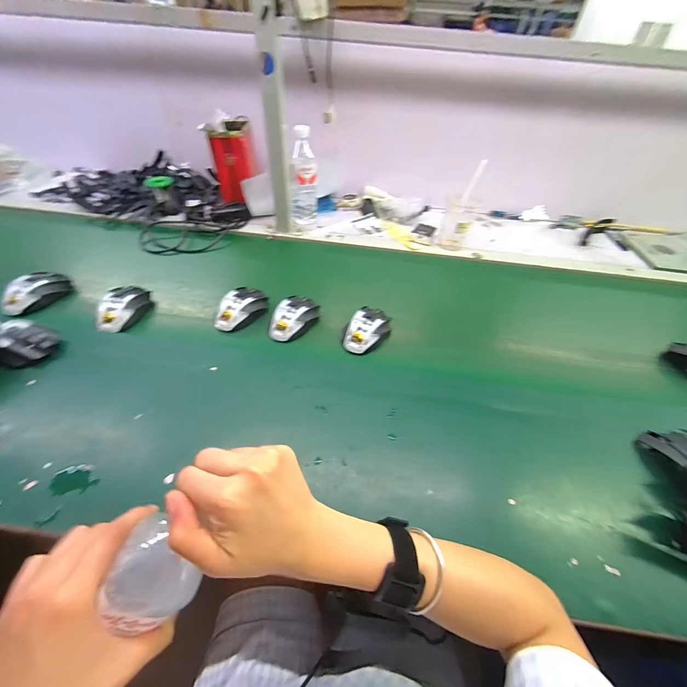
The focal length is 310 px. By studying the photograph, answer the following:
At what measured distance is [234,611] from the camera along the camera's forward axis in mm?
450

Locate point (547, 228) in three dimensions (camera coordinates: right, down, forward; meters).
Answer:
(0.621, -0.352, 0.944)

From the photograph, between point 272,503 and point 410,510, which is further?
point 410,510

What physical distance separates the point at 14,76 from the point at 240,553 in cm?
169.4

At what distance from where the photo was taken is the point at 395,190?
0.956 m

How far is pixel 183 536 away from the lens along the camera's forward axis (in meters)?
0.192

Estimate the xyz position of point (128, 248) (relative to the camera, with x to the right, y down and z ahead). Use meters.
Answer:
(-0.528, -0.232, 0.760)

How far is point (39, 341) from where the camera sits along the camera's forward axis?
0.494 meters

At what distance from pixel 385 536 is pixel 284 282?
825mm

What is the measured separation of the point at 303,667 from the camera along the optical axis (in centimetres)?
41.0

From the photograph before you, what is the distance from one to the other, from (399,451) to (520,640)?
668 millimetres

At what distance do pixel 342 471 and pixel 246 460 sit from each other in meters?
0.222

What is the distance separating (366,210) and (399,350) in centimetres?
43.6

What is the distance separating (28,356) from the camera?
482 millimetres

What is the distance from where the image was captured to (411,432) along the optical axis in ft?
3.096

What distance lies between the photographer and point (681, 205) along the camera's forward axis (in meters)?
0.881

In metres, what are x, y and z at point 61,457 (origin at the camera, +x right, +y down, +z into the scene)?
(-0.361, 0.146, 0.396)

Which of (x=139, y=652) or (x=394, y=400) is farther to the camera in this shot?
(x=394, y=400)

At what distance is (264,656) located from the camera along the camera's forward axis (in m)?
0.409

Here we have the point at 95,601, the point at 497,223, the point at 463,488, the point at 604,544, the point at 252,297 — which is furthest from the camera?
the point at 497,223

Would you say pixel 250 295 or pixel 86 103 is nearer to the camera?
pixel 250 295

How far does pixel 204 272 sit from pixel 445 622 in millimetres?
846

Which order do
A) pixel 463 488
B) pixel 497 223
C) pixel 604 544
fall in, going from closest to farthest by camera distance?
pixel 604 544
pixel 463 488
pixel 497 223
